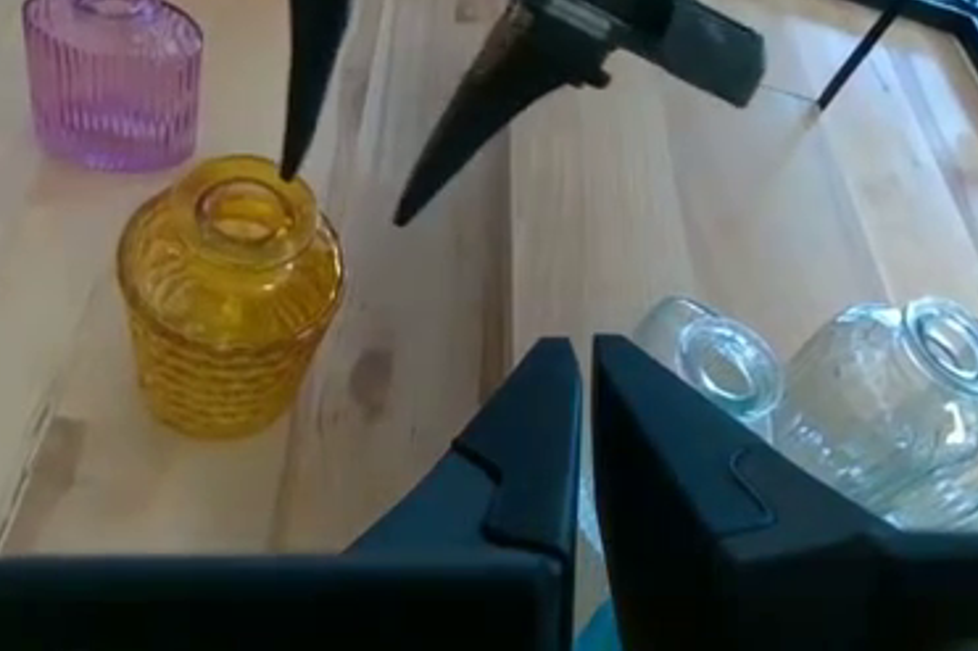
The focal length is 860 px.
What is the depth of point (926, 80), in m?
0.69
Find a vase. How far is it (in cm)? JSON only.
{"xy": [228, 291], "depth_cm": 26.2}
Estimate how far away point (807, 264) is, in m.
0.42
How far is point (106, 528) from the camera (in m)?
0.29
